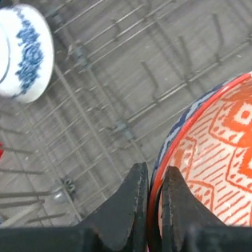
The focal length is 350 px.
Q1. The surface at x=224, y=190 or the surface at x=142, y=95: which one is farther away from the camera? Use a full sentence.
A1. Checking the surface at x=224, y=190 against the surface at x=142, y=95, the farther from the camera turns out to be the surface at x=142, y=95.

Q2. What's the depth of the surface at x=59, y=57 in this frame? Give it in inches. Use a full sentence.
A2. Seen from the camera, the surface at x=59, y=57 lies at a depth of 19.9 in.

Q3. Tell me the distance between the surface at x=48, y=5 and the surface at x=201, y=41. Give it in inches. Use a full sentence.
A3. As the crow flies, the surface at x=48, y=5 to the surface at x=201, y=41 is 9.1 in.

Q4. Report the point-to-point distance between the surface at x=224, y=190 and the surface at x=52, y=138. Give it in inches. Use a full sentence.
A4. In the real scene, the surface at x=224, y=190 and the surface at x=52, y=138 are separated by 13.6 in, point to point.

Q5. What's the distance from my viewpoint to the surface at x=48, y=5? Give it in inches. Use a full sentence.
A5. The range from the camera to the surface at x=48, y=5 is 20.5 in.

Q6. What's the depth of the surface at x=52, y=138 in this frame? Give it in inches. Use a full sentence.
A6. In camera coordinates, the surface at x=52, y=138 has a depth of 19.1 in.

